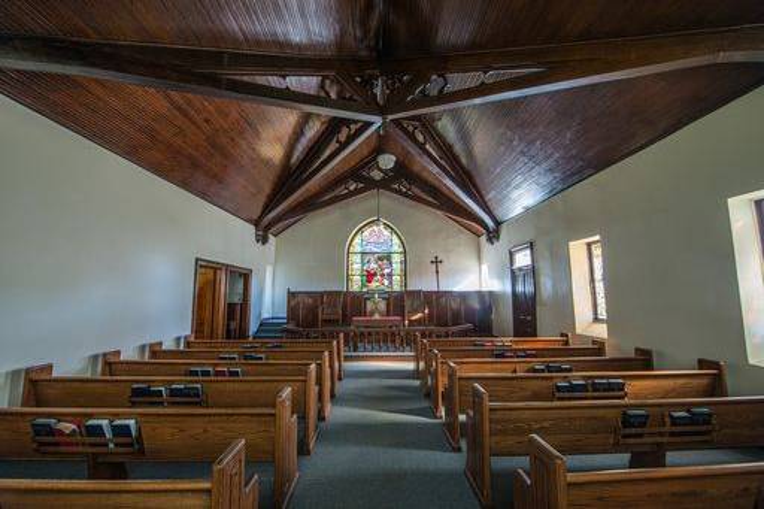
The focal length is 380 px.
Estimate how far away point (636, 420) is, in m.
1.962
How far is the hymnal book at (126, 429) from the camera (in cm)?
182.6
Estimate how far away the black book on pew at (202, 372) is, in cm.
312.5
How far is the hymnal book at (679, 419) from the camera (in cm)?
197.9
